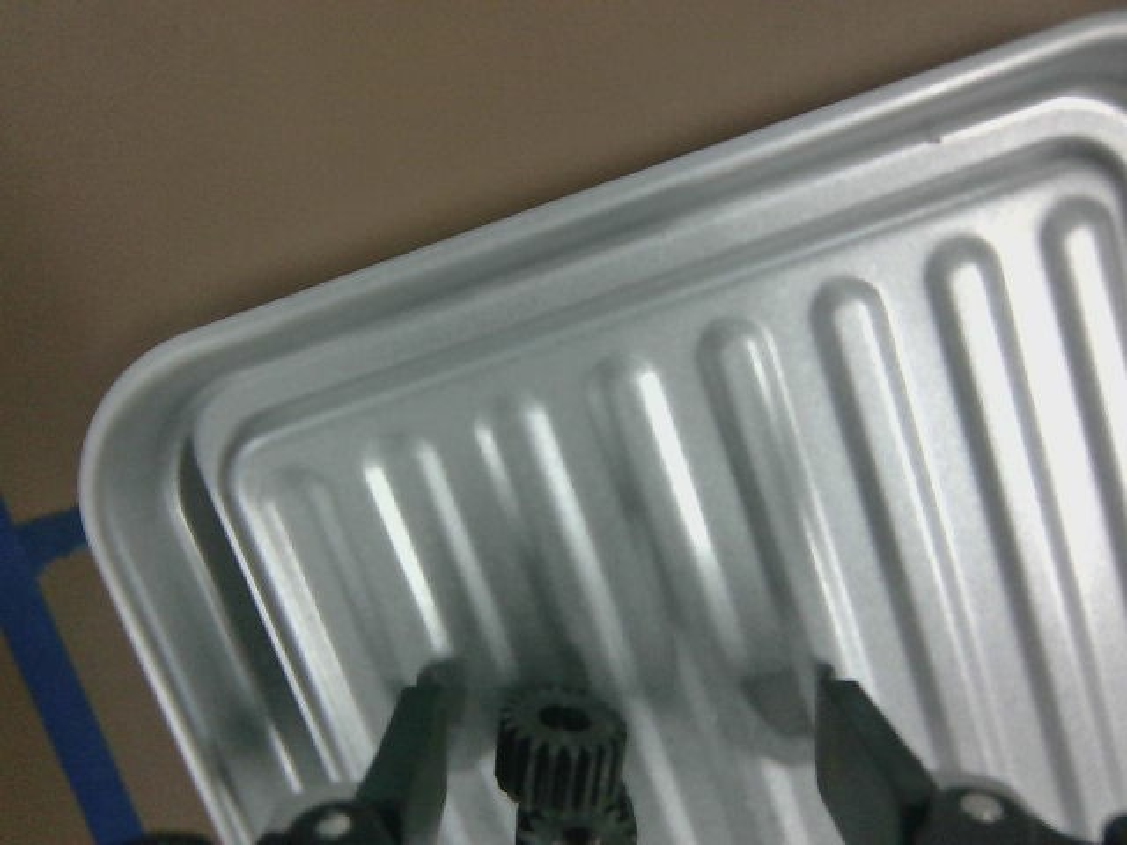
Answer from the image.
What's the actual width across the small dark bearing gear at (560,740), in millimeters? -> 21 mm
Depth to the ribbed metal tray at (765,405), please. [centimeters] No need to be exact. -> 14 cm
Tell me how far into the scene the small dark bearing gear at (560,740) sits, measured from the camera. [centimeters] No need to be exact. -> 13 cm
